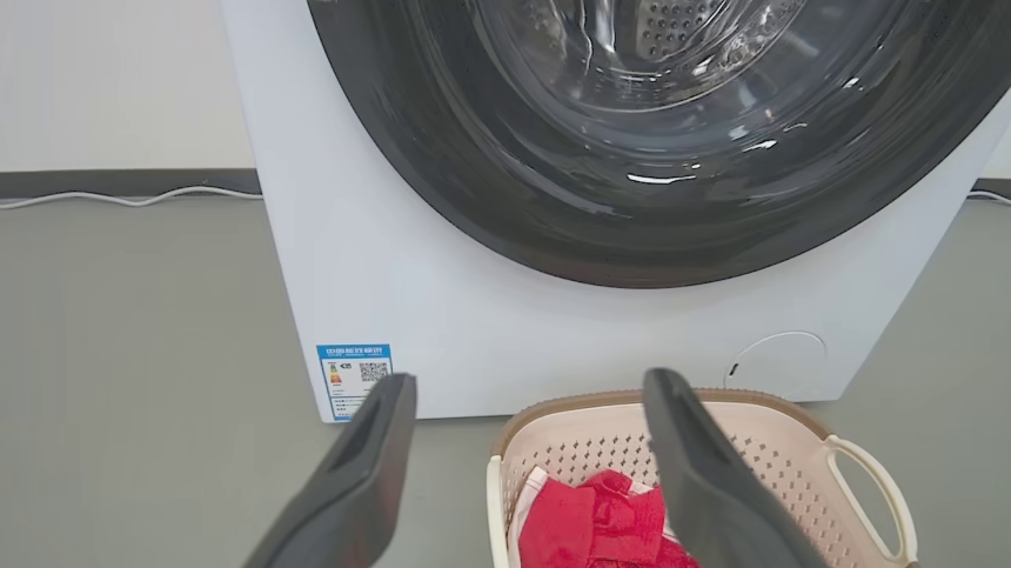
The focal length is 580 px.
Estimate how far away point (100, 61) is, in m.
0.725
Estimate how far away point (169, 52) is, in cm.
72.8
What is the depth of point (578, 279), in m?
0.456
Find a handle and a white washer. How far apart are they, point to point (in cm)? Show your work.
Handle: pixel (835, 441), depth ~ 45.1 cm
White washer: pixel (667, 200), depth ~ 44.0 cm
Offset across the image ~ 22.8 cm
Depth offset = 45.1 - 44.0 = 1.1 cm
Straight-line distance = sqrt(offset across the image**2 + depth offset**2) = sqrt(22.8**2 + 1.1**2) = 22.8 cm
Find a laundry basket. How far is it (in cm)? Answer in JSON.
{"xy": [578, 435], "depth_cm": 49.7}
